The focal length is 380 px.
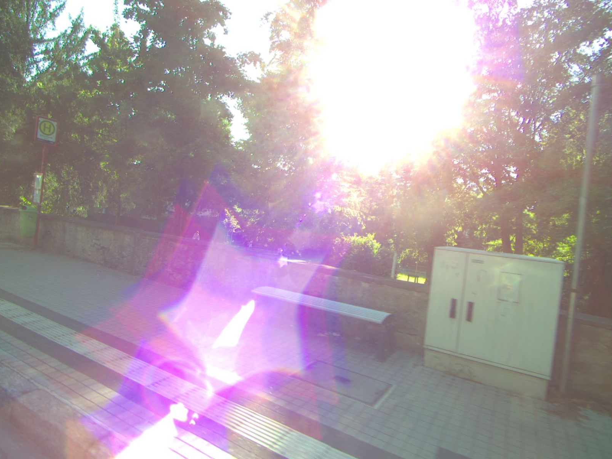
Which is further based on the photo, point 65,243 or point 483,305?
point 65,243

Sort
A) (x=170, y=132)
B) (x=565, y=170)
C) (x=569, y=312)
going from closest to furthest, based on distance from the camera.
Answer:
(x=569, y=312) < (x=565, y=170) < (x=170, y=132)

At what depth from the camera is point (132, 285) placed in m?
6.38

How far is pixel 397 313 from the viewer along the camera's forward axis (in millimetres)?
4664

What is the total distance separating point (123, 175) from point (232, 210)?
441cm

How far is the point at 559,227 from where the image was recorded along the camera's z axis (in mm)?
6555

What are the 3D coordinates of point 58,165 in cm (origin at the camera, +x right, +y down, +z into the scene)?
(-782, -194, 1158)

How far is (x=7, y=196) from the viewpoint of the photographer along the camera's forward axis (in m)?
14.2

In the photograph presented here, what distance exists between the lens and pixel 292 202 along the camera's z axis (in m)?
18.6

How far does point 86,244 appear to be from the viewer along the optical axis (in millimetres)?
8091

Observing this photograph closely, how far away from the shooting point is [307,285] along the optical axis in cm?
535

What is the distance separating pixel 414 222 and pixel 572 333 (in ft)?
12.2

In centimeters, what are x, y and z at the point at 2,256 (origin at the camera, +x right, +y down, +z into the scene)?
(-644, 55, 770)

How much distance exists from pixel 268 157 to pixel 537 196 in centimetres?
1269

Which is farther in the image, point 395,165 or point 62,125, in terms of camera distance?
point 62,125

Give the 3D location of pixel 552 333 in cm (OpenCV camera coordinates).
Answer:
(228, 93, 358)

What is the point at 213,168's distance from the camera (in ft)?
32.0

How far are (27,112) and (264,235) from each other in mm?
19402

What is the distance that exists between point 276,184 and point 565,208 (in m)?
15.2

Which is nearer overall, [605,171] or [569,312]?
[569,312]

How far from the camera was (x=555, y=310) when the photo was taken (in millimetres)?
3601

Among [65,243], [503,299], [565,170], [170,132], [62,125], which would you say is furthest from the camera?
[62,125]

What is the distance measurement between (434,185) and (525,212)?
5.73 feet
